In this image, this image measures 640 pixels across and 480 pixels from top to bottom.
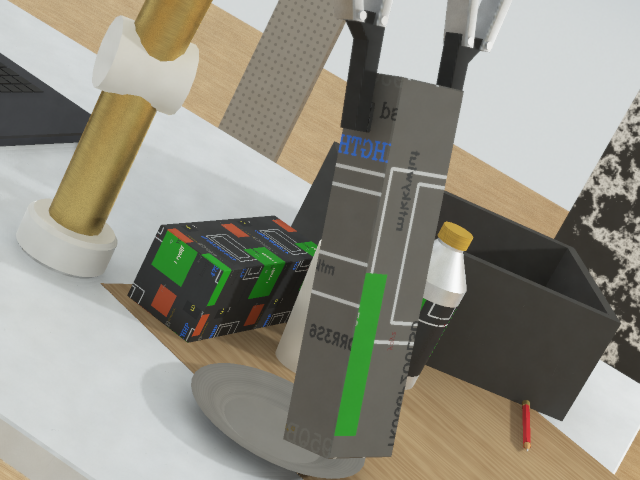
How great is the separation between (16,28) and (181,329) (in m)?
0.737

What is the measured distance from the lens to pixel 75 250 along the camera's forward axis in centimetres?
123.1

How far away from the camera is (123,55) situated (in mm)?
1179

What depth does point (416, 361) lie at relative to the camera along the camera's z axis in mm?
1349

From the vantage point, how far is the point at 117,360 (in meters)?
1.147

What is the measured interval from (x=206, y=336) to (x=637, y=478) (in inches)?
99.73

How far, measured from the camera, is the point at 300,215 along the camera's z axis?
5.153 ft

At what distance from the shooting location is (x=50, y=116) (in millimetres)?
1555

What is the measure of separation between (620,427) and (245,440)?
58.3cm

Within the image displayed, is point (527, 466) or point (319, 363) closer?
point (319, 363)

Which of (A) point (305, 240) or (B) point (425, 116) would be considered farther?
(A) point (305, 240)

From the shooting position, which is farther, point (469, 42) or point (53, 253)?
point (53, 253)

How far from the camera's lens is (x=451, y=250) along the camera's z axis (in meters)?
1.328

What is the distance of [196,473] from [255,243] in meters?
0.309

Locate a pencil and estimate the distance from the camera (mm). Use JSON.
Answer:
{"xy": [526, 425], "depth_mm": 1403}

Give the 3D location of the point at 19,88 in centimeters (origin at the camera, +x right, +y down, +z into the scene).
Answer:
(-32.7, -16.5, 158.7)

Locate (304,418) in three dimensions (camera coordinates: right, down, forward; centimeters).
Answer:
(-0.8, 9.2, 74.8)

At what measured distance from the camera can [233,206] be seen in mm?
1607

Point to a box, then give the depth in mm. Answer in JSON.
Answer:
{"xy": [223, 275], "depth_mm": 1216}
